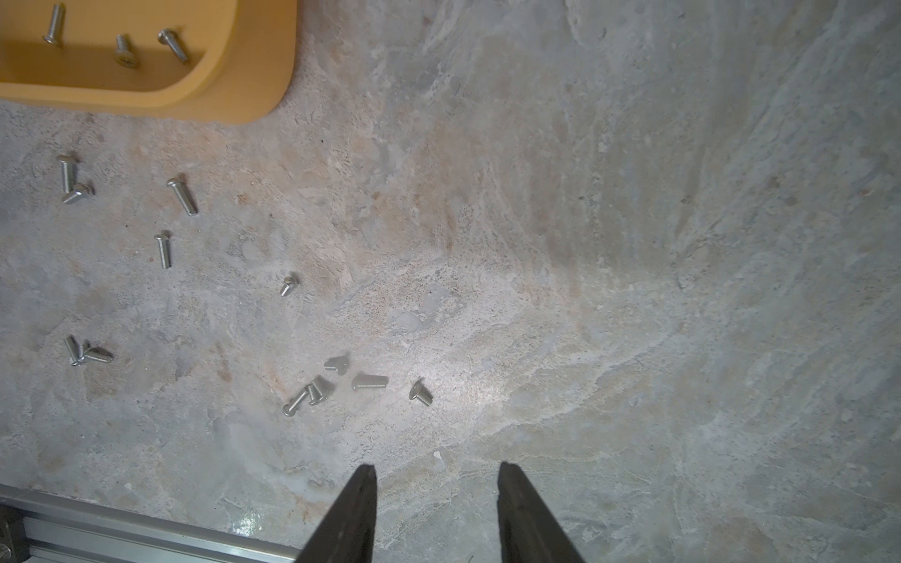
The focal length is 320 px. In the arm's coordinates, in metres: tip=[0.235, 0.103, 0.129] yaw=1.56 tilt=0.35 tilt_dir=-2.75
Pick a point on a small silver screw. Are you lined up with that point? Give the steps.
Small silver screw: at (161, 237)
Spot straight below the gripper: (463, 350)
Offset right in the image: about -0.216 m
Offset up in the image: about 0.070 m
Image right, in the arm's axes = (cos(yaw), sin(yaw)) = (cos(1.56), sin(1.56)) = (0.011, 1.000)
Image up, in the arm's axes = (-sin(yaw), cos(yaw)) = (-1.000, 0.011)
Move = offset right * image right + offset up * image up = -0.216 * (0.011, 1.000) + 0.070 * (-1.000, 0.011) = (-0.072, -0.215) m
Target = tip + move = (0.235, 0.103) + (-0.072, -0.215) = (0.163, -0.112) m
Length of the move = sqrt((-0.072)^2 + (-0.215)^2) = 0.227 m
Lined up (within 0.02 m)? 0.227 >= 0.02, so no
